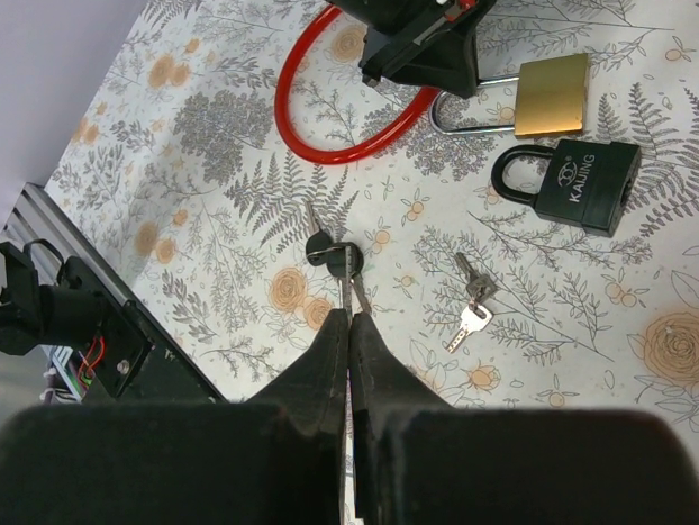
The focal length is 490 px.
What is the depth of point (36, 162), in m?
0.712
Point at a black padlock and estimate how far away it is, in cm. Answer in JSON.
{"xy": [579, 199], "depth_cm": 29.8}
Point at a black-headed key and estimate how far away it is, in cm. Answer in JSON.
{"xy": [320, 241], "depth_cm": 41.4}
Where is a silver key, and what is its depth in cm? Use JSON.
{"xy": [477, 316], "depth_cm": 33.8}
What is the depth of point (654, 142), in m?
0.308
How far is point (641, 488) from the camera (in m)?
0.031
